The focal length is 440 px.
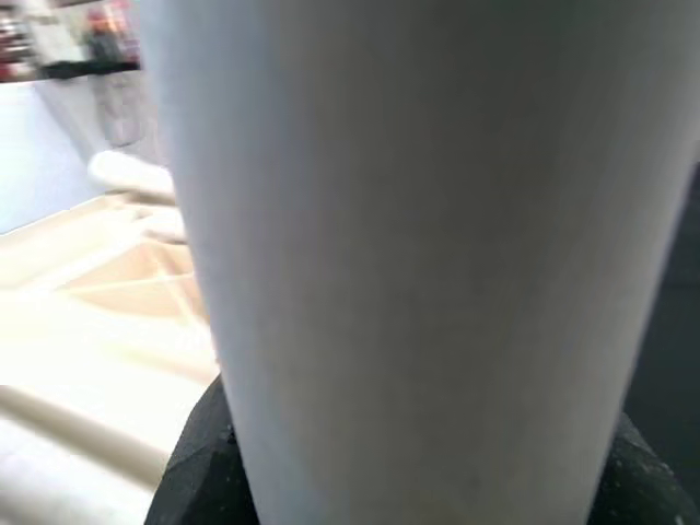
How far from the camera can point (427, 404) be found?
0.168 ft

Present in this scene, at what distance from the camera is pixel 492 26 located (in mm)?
37

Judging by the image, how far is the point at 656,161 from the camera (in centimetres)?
4.5

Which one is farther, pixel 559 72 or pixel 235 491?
pixel 235 491

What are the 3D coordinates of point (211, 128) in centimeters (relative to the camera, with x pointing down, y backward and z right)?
(-1.4, -4.7, -1.5)

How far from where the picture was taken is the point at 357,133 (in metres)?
0.042

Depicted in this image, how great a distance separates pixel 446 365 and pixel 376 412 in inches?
0.42

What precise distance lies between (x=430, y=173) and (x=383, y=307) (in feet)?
0.049

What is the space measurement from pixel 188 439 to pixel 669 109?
72 mm

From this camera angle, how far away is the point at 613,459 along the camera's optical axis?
0.206 feet

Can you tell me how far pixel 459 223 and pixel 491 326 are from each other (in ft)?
0.040

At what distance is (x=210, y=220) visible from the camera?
0.052 m

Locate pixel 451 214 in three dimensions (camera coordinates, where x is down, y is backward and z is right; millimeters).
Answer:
(-4, -43, 10)

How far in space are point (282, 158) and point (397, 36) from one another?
1.6 centimetres

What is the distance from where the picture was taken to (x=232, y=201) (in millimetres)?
49

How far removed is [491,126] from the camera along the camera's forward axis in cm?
4.0

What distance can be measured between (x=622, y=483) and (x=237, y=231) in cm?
6.1

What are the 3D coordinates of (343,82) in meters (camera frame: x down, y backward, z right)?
(-0.016, -0.041, -0.001)

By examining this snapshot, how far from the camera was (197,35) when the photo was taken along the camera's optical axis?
0.143 feet
